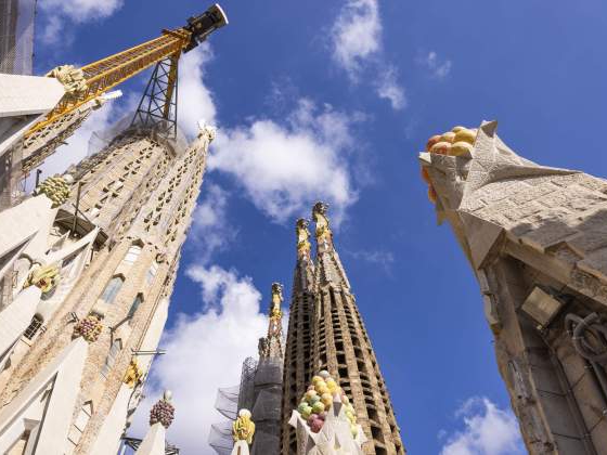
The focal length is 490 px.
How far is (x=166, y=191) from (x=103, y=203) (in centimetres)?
240

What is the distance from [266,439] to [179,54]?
22757 mm

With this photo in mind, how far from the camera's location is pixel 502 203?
467 cm

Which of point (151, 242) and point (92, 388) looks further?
point (151, 242)

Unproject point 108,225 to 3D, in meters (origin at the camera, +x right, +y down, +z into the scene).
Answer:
(-7.08, -0.06, 17.84)

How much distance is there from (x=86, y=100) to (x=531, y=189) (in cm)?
1549

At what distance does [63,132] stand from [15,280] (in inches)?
572

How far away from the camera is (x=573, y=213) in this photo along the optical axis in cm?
405

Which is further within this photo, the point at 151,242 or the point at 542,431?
the point at 151,242

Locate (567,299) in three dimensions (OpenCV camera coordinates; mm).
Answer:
(2015, 550, 3759)

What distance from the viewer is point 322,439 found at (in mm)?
10838

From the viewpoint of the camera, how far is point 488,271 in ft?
15.4

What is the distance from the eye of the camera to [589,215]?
12.9ft

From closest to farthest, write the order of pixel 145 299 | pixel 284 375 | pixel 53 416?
1. pixel 53 416
2. pixel 145 299
3. pixel 284 375

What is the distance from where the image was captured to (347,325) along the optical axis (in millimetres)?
27840

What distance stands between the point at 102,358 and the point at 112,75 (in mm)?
11242

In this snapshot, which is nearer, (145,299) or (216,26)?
(145,299)

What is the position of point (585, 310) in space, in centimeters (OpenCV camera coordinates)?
(211, 62, 369)

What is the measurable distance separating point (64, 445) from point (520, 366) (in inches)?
347

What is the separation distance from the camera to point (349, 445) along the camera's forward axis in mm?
11114

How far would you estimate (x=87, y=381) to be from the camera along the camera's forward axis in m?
11.1

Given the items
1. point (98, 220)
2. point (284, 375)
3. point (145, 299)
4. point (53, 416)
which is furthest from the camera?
point (284, 375)

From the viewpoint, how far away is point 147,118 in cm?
2727
